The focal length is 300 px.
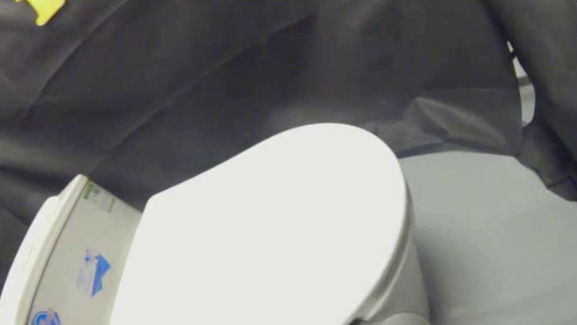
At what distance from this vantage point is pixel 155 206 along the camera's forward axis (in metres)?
0.514

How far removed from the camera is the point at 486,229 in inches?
22.12

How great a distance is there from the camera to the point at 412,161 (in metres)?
0.868

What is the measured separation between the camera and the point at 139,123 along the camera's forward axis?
956 millimetres

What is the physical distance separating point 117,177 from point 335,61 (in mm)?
936

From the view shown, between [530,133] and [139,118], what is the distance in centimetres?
120.6

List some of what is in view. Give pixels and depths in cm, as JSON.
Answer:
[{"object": "floor", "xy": [533, 280], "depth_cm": 40.6}]

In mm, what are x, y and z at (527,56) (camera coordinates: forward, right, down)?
(474, 487, -312)

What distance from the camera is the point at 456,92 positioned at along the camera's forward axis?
2.610ft

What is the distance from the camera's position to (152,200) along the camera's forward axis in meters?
0.534

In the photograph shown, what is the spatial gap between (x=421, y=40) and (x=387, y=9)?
14.0 centimetres

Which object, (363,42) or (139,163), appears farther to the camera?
(139,163)

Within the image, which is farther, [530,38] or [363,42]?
[363,42]

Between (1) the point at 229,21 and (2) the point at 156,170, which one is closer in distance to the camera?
(1) the point at 229,21

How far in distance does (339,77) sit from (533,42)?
0.585 meters

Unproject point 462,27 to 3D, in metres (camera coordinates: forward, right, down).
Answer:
(0.652, 0.429, -0.456)

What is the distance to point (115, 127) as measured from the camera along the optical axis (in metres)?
0.948

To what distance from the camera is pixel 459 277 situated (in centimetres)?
51.2
